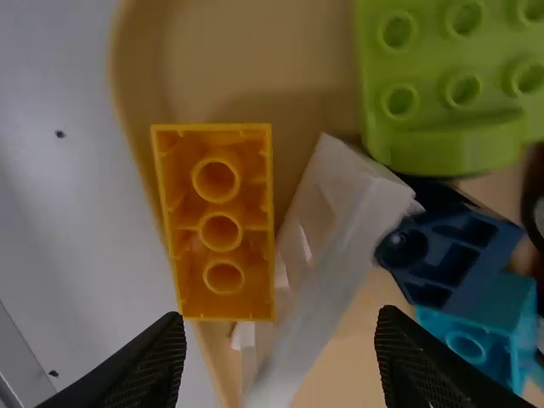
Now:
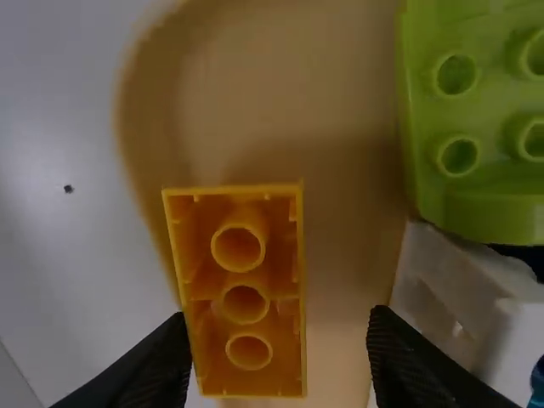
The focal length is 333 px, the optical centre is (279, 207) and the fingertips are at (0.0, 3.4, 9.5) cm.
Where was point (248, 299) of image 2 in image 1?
[224, 230]
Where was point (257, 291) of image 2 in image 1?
[232, 220]
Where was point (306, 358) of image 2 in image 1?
[274, 281]
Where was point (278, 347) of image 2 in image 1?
[249, 276]
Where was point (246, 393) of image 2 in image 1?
[221, 316]
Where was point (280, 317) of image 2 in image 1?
[252, 251]
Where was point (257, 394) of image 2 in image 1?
[230, 317]
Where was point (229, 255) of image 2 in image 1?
[209, 187]
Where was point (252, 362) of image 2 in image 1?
[227, 287]
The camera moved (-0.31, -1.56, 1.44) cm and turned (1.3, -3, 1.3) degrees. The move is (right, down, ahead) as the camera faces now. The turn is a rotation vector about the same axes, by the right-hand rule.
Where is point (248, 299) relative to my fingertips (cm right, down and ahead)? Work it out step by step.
Match in image 1: (224, 230)
Lens distortion: small
Corrected for the turn = (224, 230) rotated by (-1.3, 3, -1.3) degrees = (242, 238)
Disparity in y = 238 - 299 = -61 px
Pixels from centre = 238 - 207 = 31 px
Depth = (focal length * move down - pixels from centre * move ahead) / disparity = (333 * (-1.56) - 31 * 1.44) / (-61) = (-519.48 - 44.64) / (-61) = -564.12 / (-61) = 9.2 cm
Right of the camera = (x - centre x) * depth / focal length = (248 - 279) * 9.2 / 333 = -0.9 cm
Down from the camera = (y - centre y) * depth / focal length = (299 - 207) * 9.2 / 333 = 2.5 cm
From the fingertips = (right, down, depth) - fingertips = (-0.9, 2.5, 9.2) - (0.0, 3.4, 9.5) = (-0.9, -0.9, -0.3) cm
Would closing now pinch that exact spot? yes
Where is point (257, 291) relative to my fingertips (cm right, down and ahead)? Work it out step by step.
Match in image 1: (232, 220)
Lens distortion: small
Corrected for the turn = (232, 220) rotated by (-1.3, 3, -1.3) degrees = (250, 228)
Disparity in y = 228 - 291 = -63 px
Pixels from centre = 228 - 207 = 21 px
Depth = (focal length * move down - pixels from centre * move ahead) / disparity = (333 * (-1.56) - 21 * 1.44) / (-63) = (-519.48 - 30.24) / (-63) = -549.72 / (-63) = 8.7 cm
Right of the camera = (x - centre x) * depth / focal length = (257 - 279) * 8.7 / 333 = -0.6 cm
Down from the camera = (y - centre y) * depth / focal length = (291 - 207) * 8.7 / 333 = 2.2 cm
From the fingertips = (right, down, depth) - fingertips = (-0.6, 2.2, 8.7) - (0.0, 3.4, 9.5) = (-0.6, -1.2, -0.8) cm
Would closing now pinch that exact spot? maybe
